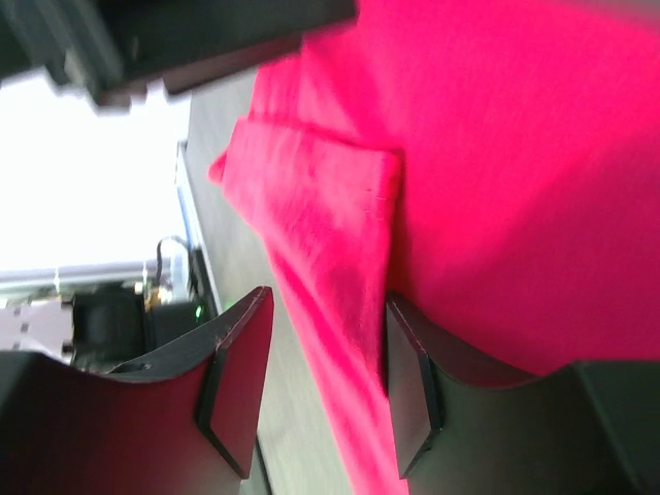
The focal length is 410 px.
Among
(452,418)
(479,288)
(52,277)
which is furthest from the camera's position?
(52,277)

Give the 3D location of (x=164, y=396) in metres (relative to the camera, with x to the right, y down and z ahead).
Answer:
(-0.023, 0.020, 0.054)

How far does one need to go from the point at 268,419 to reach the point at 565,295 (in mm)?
280

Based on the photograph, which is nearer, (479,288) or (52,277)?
(479,288)

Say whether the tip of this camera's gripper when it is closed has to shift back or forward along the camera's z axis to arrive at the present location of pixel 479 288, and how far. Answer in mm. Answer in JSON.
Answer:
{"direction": "back", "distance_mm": 37}

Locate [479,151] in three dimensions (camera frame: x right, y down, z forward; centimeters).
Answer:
(4.0, -2.6, 10.9)

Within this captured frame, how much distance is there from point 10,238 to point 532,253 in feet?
2.668

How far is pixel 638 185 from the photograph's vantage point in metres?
0.079

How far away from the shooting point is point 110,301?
415mm

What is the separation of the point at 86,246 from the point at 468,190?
2.598 ft

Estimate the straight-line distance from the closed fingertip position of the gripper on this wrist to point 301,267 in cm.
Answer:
4.2

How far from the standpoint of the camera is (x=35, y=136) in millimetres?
554

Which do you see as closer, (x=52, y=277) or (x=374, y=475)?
(x=374, y=475)

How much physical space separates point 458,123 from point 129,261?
81.6 cm

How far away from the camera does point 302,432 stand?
25.8cm

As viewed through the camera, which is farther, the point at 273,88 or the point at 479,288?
the point at 273,88

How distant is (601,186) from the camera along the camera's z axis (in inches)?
3.26

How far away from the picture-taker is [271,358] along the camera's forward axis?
11.95 inches

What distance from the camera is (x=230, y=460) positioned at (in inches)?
3.51

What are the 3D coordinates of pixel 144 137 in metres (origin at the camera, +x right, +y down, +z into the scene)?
(-0.285, -0.167, 0.613)

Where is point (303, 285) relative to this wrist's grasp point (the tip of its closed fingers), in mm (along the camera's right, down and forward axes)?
(-12, 3, 72)

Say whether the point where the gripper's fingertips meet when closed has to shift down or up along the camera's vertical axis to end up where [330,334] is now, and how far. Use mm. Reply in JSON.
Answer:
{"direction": "down", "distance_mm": 25}

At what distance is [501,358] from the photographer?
0.106 m

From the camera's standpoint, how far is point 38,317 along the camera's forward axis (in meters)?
0.370

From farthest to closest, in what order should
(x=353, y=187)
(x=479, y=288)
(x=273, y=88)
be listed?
(x=273, y=88), (x=353, y=187), (x=479, y=288)

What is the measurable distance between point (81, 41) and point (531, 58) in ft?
0.363

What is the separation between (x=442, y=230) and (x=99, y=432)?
101 millimetres
